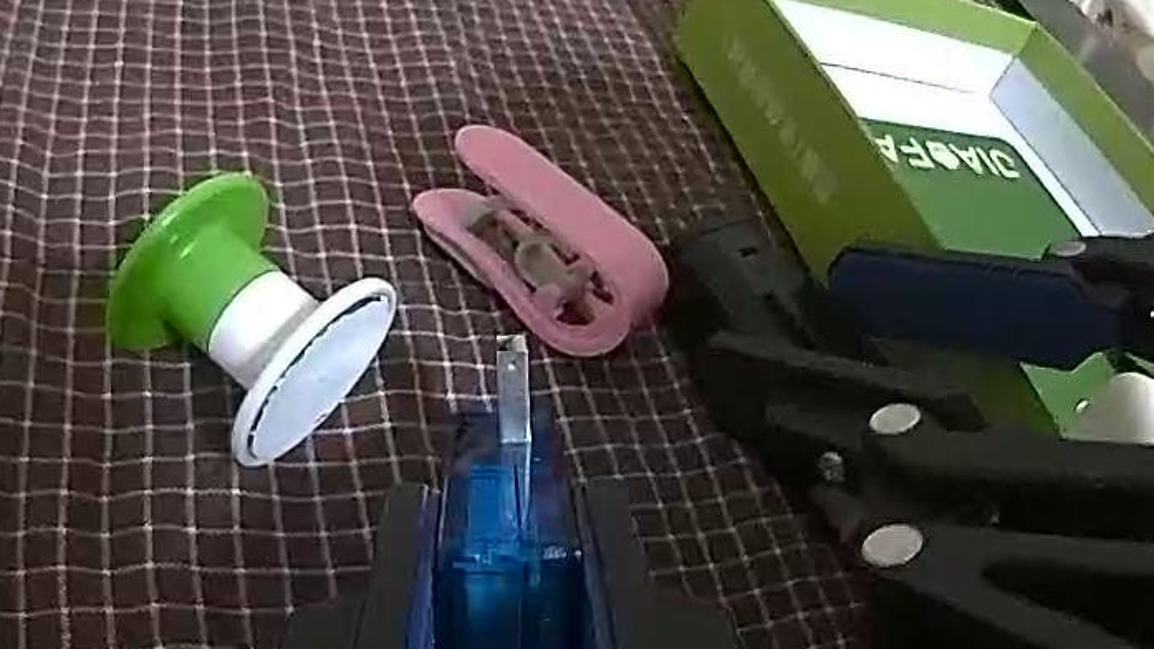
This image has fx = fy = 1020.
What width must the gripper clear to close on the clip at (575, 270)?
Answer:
A gripper closing on the clip at (575, 270) needs an opening of about 1.0 in.
